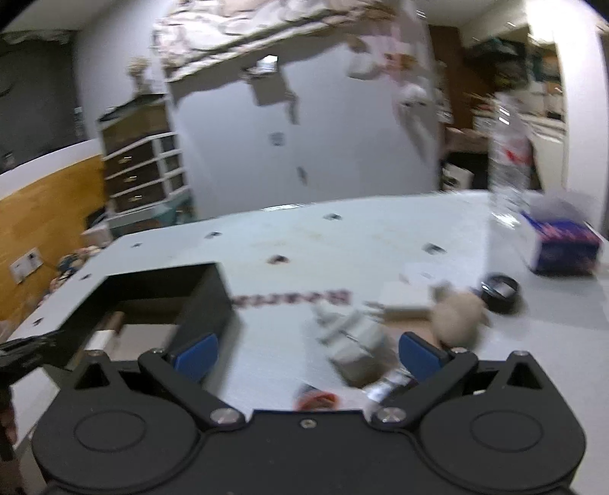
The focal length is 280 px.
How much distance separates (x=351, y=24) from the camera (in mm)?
798

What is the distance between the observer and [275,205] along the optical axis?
1.25m

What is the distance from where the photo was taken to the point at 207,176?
122.1cm

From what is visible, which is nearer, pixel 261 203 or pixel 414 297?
pixel 414 297

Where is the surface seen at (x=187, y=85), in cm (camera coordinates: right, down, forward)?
(-55.2, -79.8, 99.6)

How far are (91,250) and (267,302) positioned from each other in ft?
3.82

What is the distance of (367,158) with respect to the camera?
1.10 m

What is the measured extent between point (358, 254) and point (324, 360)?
0.20 metres

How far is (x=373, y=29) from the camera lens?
79.9 cm

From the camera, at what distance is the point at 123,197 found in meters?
1.06

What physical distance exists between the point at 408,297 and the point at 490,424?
0.731 feet

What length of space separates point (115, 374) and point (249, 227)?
0.53 meters

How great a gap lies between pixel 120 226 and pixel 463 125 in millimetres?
3336

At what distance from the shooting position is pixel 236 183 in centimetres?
122.3

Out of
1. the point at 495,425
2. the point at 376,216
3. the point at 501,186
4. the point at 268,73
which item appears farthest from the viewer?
the point at 268,73

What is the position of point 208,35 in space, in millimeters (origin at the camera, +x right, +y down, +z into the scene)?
(-432, -955, 840)

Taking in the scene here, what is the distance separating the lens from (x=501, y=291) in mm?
249

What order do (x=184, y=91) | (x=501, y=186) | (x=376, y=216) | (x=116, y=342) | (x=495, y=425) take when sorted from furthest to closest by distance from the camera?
(x=184, y=91)
(x=376, y=216)
(x=501, y=186)
(x=116, y=342)
(x=495, y=425)

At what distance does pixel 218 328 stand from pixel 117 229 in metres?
1.12

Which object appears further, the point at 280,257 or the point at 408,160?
the point at 408,160

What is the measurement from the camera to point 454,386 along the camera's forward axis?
0.220 feet

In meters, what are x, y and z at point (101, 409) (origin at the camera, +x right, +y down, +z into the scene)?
(-0.049, 0.034, 0.046)

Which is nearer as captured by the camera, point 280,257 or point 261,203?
point 280,257
